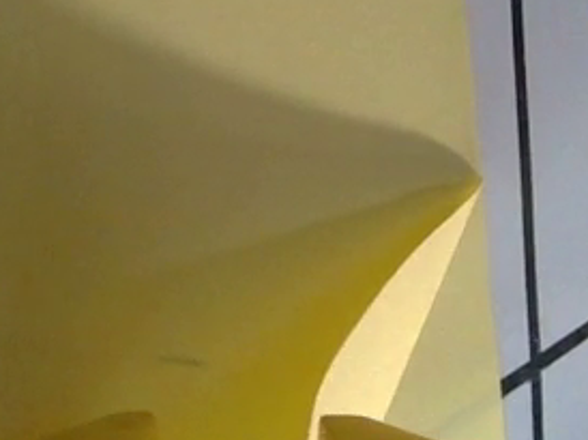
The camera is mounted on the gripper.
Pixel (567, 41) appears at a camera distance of 0.169 m.
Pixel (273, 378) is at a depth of 0.123 m.
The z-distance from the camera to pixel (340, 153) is 0.127 m.
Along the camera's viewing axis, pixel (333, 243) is 0.129 m out.
